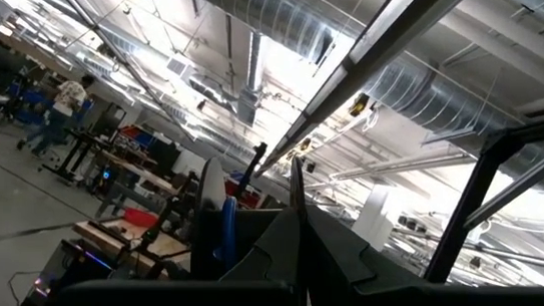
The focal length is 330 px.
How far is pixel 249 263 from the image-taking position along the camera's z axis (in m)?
0.065

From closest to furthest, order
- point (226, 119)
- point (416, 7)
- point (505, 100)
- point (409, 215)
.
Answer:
point (416, 7)
point (505, 100)
point (409, 215)
point (226, 119)

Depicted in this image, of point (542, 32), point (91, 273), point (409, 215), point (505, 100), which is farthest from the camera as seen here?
point (409, 215)

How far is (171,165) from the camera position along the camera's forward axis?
18.521 ft

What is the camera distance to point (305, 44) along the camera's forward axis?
2686mm

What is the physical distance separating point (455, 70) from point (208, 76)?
4055 millimetres

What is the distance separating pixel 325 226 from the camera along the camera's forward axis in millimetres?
85

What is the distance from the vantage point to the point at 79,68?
5.602 m

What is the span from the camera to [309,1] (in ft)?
8.208

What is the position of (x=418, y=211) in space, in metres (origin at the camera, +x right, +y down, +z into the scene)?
(2.348, 0.935, 5.169)

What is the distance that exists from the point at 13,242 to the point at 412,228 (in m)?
5.235

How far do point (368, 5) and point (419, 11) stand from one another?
1.259 m

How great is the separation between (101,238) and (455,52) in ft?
9.249

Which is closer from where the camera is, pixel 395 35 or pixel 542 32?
pixel 395 35

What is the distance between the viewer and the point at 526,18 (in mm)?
1909

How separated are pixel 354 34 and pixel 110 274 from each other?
95.65 inches

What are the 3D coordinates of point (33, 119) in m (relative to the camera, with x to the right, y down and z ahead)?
(-4.021, -0.556, 5.412)

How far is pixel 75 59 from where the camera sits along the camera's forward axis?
18.394 feet

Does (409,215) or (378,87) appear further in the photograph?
(409,215)

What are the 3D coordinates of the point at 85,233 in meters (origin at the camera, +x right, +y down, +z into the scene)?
(-1.174, 0.506, 2.006)

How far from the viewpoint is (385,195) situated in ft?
17.288

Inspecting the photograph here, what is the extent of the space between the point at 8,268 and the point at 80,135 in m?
3.498

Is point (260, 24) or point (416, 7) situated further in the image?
point (260, 24)
